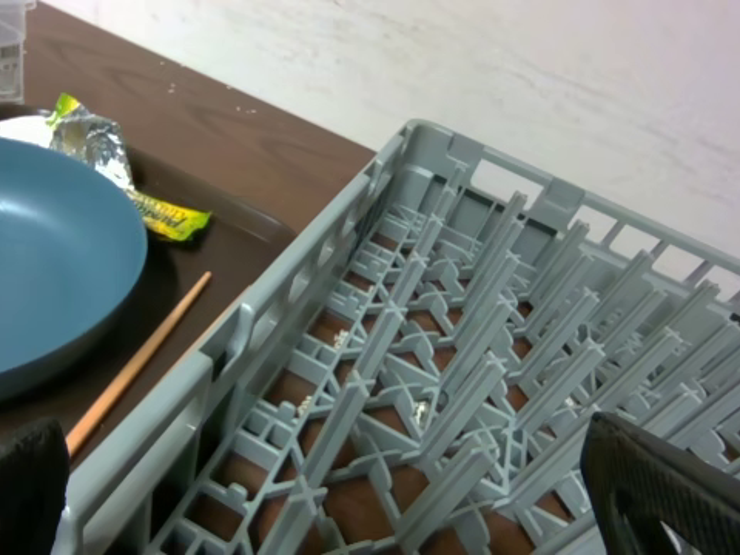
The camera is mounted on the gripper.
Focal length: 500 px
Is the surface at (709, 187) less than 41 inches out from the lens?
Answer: yes
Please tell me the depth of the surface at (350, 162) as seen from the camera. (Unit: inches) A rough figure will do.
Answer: about 23 inches
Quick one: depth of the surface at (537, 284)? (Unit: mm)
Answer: about 450 millimetres
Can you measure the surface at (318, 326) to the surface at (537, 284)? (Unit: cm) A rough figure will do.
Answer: about 21 centimetres
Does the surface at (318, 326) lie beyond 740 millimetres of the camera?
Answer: no
